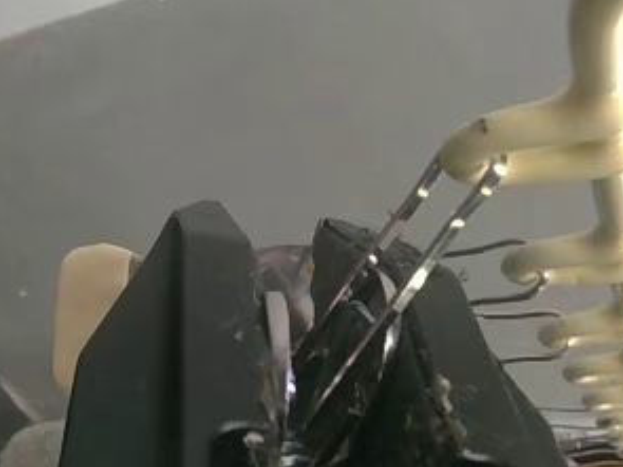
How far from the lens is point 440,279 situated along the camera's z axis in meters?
0.081

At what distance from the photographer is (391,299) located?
7.7cm

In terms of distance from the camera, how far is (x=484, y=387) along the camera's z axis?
0.235 feet

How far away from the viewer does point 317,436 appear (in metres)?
0.077

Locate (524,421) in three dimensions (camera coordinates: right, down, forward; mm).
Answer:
(17, 15, 71)

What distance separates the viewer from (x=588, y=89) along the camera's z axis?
0.086 meters

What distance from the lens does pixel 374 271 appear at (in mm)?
80

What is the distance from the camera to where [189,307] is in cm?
6.8

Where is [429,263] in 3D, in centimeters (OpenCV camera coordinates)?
(1.1, 0.3, 8.0)

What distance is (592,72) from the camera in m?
0.085

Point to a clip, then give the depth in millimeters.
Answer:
(417, 277), 77 millimeters
